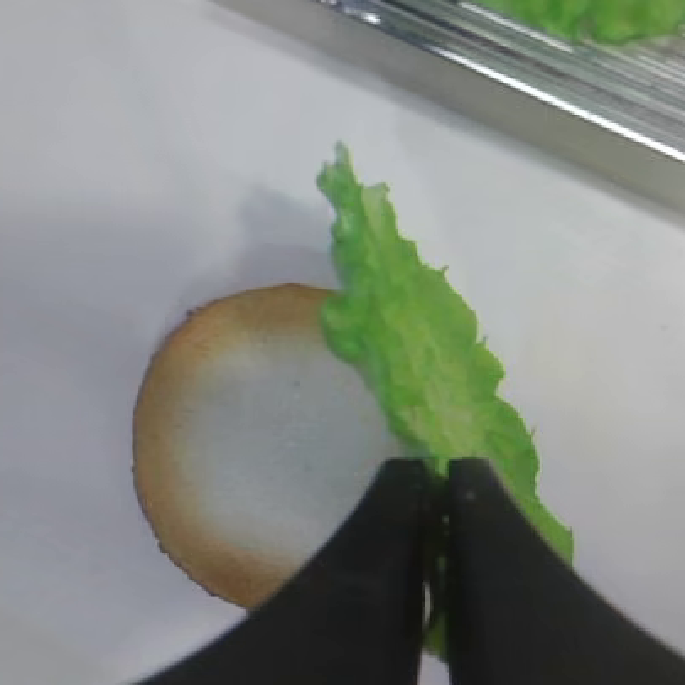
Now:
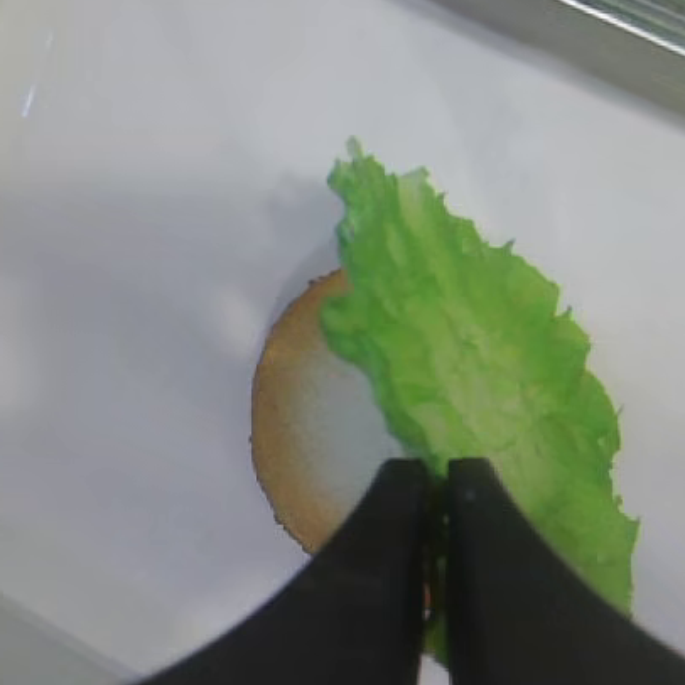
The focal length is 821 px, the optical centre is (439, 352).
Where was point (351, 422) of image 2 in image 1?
[236, 449]
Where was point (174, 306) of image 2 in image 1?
[57, 337]
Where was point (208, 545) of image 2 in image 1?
[97, 577]
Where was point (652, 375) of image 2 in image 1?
[527, 393]
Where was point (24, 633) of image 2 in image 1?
out of view
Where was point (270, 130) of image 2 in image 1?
[150, 162]
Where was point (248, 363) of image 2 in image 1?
[134, 393]
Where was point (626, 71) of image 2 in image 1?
[491, 106]
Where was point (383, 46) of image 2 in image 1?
[260, 80]
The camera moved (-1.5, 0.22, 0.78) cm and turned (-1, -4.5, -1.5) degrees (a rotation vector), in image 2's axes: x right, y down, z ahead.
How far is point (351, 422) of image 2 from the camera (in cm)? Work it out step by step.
Match in image 1: (236, 449)
Lens distortion: small
Without the rotation = (236, 449) rotated by (1, 4.5, 1.5) degrees = (301, 429)
Parallax in x = 301 − 351 = -50 px
Pixels from centre = 301 − 439 = -138 px
Depth = (focal length × move right − pixels from centre × move ahead) ÷ parallax = (821 × (-1.5) − (-138) × 0.78) ÷ (-50) = (-1231.5 − (-107.64)) ÷ (-50) = -1123.86 ÷ (-50) = 22.5 cm
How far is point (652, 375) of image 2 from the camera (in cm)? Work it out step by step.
Match in image 1: (527, 393)
Lens distortion: small
Without the rotation = (527, 393) rotated by (1, 4.5, 1.5) degrees = (592, 382)
Parallax in x = 592 − 652 = -60 px
Pixels from centre = 592 − 439 = 153 px
Depth = (focal length × move right − pixels from centre × move ahead) ÷ parallax = (821 × (-1.5) − 153 × 0.78) ÷ (-60) = (-1231.5 − 119.34) ÷ (-60) = -1350.84 ÷ (-60) = 22.5 cm
